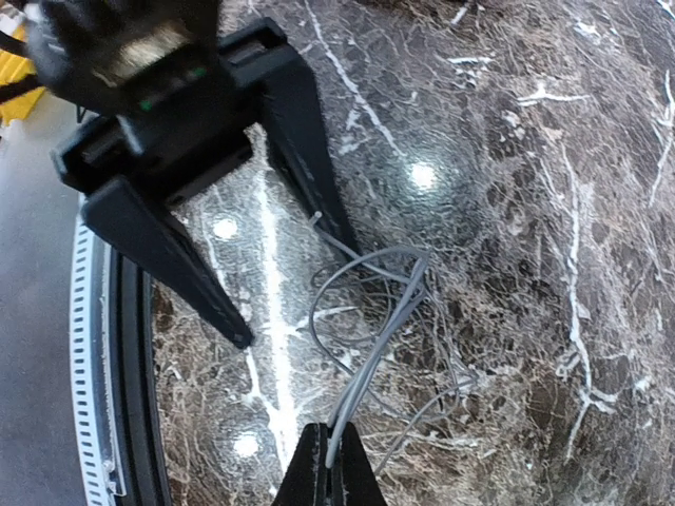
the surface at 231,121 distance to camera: 13 centimeters
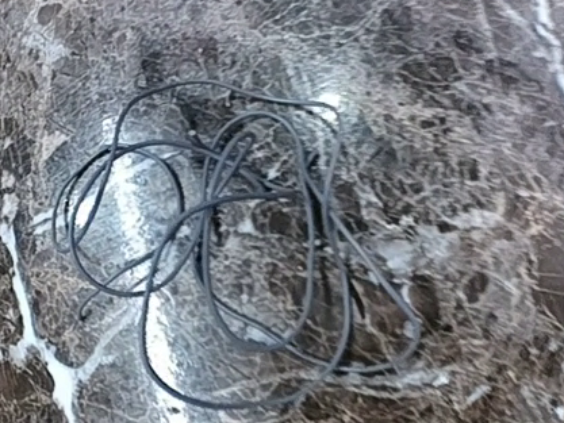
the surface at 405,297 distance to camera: 14 centimeters
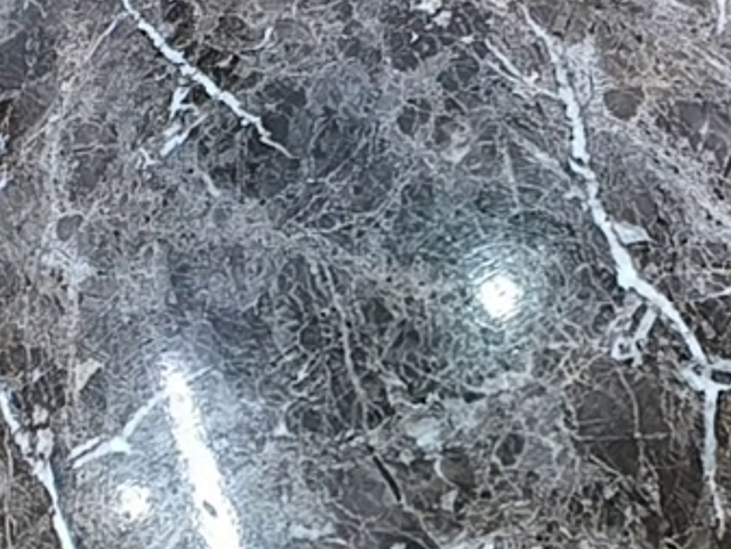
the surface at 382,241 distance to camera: 27 centimeters
